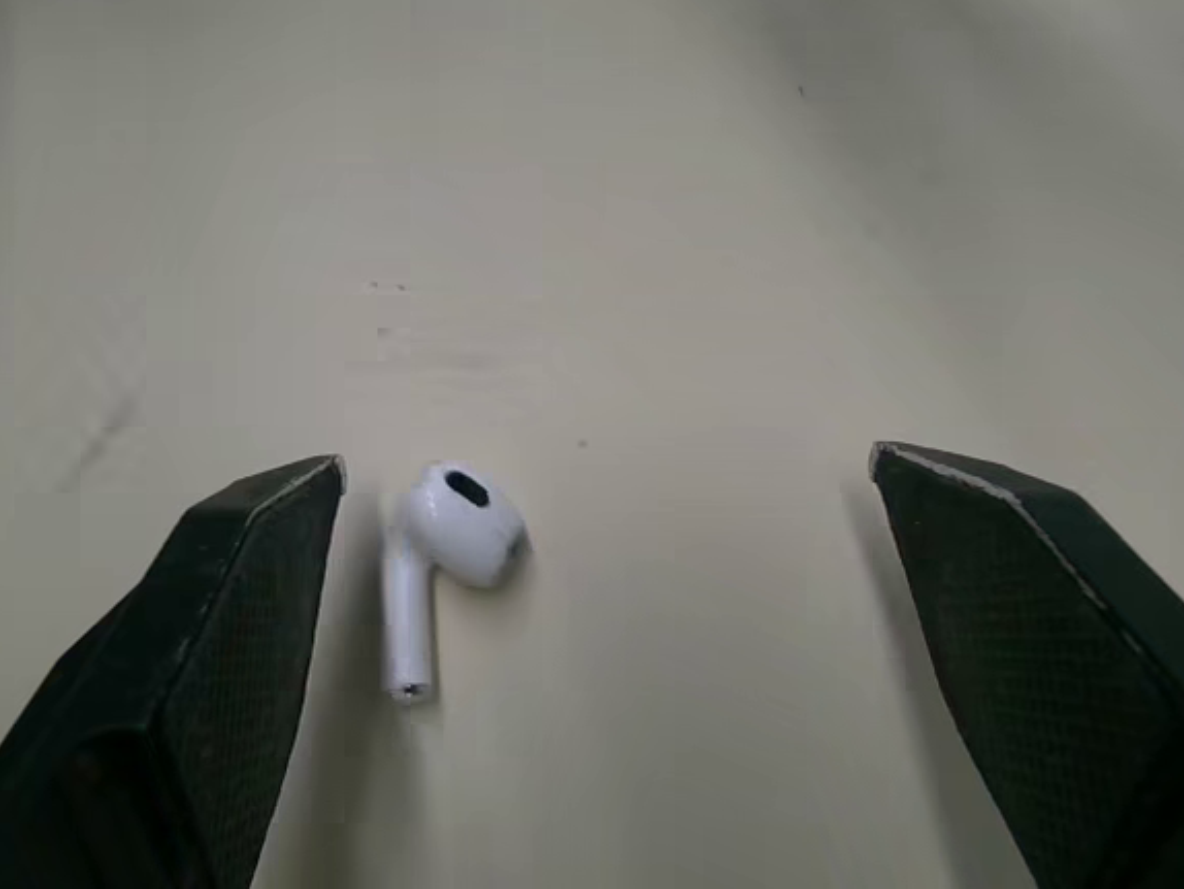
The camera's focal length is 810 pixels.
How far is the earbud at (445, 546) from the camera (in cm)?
10.5
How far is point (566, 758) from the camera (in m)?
0.103
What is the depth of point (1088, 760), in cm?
6.3
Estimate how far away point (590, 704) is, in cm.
10.6
